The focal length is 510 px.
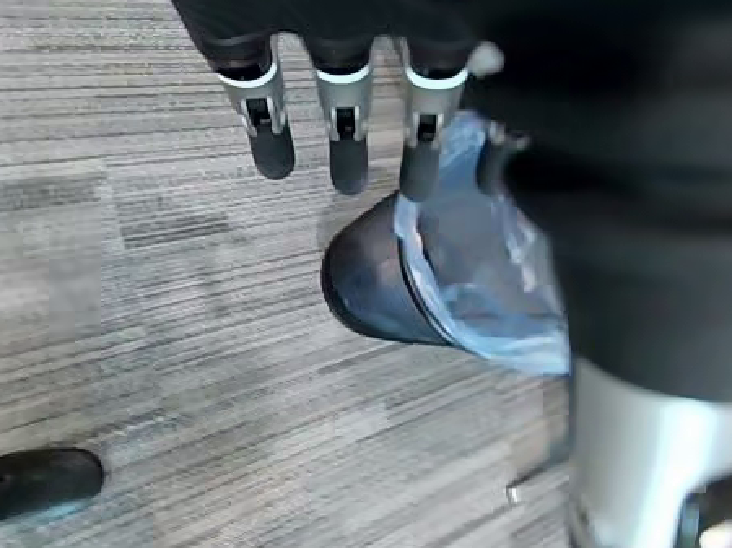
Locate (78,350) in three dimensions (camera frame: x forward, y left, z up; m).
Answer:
(0.544, 0.280, -0.075)

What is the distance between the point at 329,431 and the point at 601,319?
1.957ft

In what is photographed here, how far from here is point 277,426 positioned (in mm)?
610

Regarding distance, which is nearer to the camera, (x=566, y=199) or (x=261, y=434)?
(x=566, y=199)

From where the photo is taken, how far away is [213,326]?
58.9 centimetres

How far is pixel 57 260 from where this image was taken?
54.2 cm

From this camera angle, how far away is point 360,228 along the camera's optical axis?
56.1 centimetres

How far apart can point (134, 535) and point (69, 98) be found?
447mm

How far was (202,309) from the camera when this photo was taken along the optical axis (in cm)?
58.5

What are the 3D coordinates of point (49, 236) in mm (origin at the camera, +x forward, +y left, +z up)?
(541, 307, 37)

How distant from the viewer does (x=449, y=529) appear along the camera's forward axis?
0.681 m

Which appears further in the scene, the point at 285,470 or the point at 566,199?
the point at 285,470

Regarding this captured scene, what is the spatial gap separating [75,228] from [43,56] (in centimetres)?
17.5

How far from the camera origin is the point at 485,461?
70.9 cm

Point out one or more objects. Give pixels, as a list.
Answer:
- bin [430,264]

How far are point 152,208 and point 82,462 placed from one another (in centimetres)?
25.8

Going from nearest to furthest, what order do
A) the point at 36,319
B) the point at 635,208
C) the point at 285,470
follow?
the point at 635,208
the point at 36,319
the point at 285,470

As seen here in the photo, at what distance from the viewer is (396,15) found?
83 millimetres
